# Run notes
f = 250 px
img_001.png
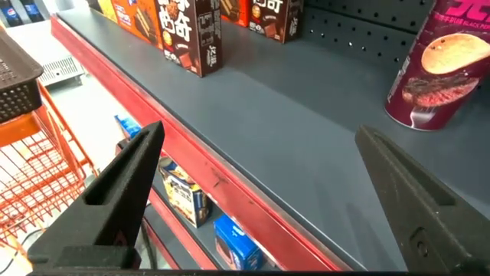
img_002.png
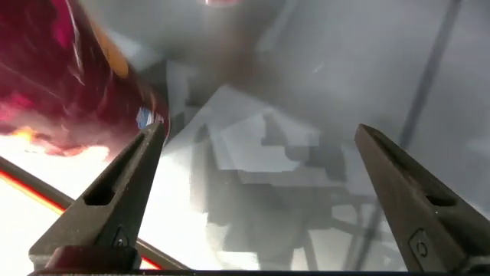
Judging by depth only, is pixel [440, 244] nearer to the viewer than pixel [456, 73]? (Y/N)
Y
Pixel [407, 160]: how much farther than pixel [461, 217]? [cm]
2.1
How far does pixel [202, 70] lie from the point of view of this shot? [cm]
21.3
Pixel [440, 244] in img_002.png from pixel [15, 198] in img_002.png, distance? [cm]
26.0
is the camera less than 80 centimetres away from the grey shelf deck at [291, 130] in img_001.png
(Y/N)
Y
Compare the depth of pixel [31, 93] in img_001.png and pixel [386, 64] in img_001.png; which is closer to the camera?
pixel [386, 64] in img_001.png
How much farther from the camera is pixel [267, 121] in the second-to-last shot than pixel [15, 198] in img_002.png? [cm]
13.2
